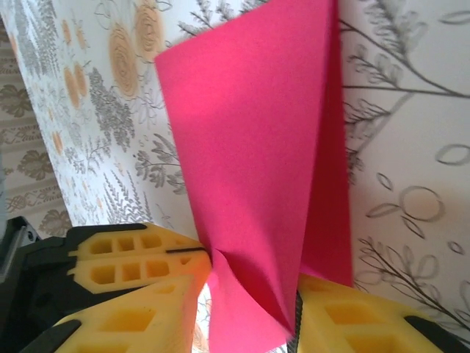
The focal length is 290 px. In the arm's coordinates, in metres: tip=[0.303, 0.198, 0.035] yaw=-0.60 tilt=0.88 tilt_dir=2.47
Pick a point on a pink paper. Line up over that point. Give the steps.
Pink paper: at (244, 84)
Where the gripper would land: (275, 263)
Gap right in the image ~ -0.020 m
Gap up in the image ~ 0.060 m
Image right, in the arm's axes = (cos(yaw), sin(yaw)) = (cos(-0.60), sin(-0.60)) = (0.825, -0.565)
Image up, in the arm's axes = (-sin(yaw), cos(yaw)) = (0.565, 0.825)
Move = gap right * image right + gap up * image up = -0.020 * (0.825, -0.565) + 0.060 * (0.565, 0.825) = (0.017, 0.061) m
Goal = tip + move = (0.303, 0.198) + (0.017, 0.061) = (0.320, 0.259) m
Distance to move = sqrt(0.017**2 + 0.061**2) = 0.063 m
Lined up already (within 0.02 m)? 0.063 >= 0.02, so no
